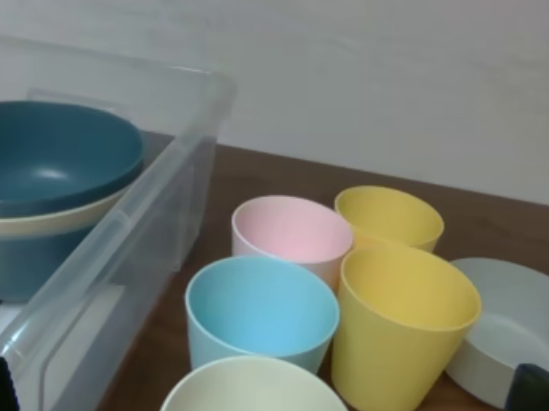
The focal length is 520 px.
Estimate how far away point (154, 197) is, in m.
0.24
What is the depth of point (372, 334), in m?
0.27
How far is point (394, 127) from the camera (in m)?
0.58
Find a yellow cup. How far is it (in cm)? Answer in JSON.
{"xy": [406, 294], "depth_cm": 32.2}
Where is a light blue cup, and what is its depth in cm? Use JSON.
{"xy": [262, 305], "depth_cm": 29.5}
